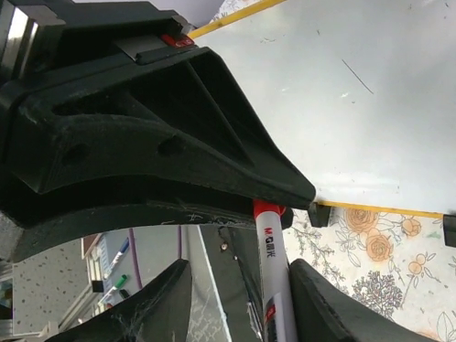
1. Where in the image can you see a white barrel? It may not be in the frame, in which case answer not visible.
x=274, y=268
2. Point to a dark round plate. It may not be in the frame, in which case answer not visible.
not visible
